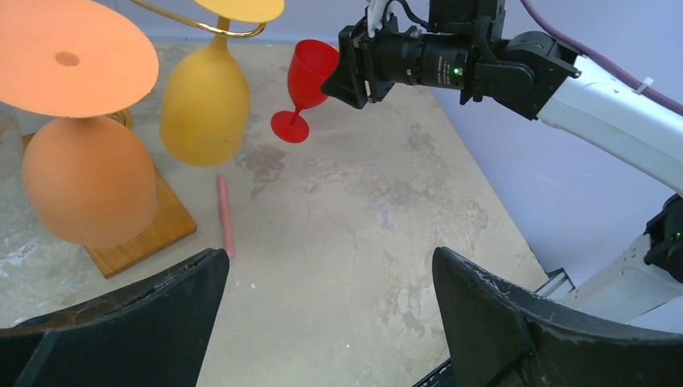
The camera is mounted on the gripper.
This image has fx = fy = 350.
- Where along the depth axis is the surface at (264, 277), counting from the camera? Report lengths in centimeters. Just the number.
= 50.3
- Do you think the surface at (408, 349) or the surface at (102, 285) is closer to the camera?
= surface at (102, 285)
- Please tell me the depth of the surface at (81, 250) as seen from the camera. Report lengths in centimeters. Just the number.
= 41.9
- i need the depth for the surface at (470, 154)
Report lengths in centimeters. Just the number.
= 91.0
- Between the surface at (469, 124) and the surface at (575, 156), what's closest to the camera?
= surface at (575, 156)
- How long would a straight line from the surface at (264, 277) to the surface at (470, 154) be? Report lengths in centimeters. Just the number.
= 64.7
